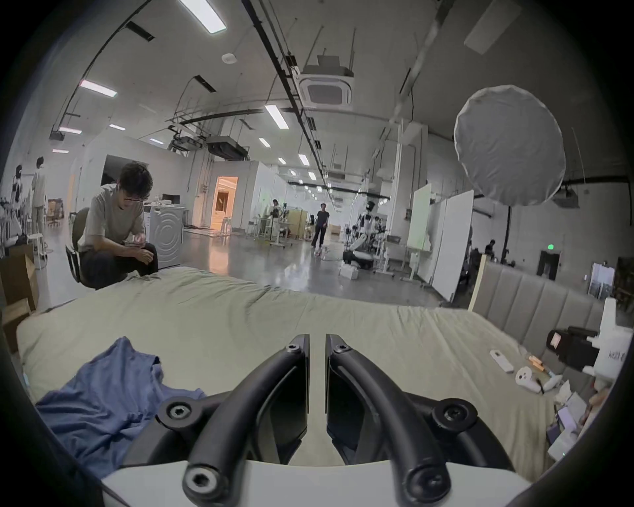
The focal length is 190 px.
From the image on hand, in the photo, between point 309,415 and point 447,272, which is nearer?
point 309,415

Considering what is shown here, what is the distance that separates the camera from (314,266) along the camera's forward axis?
3.722 metres

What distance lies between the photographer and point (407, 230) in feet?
17.530

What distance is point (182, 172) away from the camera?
18.379ft

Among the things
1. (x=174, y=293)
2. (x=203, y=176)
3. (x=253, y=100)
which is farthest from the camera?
(x=203, y=176)

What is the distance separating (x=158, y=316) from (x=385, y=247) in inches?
199.36

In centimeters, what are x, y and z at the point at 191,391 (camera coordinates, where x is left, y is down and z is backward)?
(26.6, 28.9, -26.6)

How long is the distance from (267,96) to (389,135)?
13.740ft

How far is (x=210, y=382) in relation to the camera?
31.2 cm

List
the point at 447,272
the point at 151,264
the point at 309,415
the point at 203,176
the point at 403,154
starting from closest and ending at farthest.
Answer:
the point at 309,415 → the point at 151,264 → the point at 447,272 → the point at 403,154 → the point at 203,176

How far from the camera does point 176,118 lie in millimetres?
4161

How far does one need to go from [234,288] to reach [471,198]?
3.022 meters

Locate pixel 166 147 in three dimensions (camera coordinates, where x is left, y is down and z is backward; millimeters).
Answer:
(5608, -4006, -4761)

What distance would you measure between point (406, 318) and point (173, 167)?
8.012m

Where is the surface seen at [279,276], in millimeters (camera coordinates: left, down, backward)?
(578, 340, -2830)

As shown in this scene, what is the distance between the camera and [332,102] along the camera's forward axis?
2.752 meters

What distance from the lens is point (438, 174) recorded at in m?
5.376

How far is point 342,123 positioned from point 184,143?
5802 mm

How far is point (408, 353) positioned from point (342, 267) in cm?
281.1

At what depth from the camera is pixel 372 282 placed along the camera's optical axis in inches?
125.64

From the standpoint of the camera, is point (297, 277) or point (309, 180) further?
point (309, 180)

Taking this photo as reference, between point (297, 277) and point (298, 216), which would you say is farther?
point (298, 216)

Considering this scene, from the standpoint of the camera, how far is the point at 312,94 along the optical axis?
2.560 meters
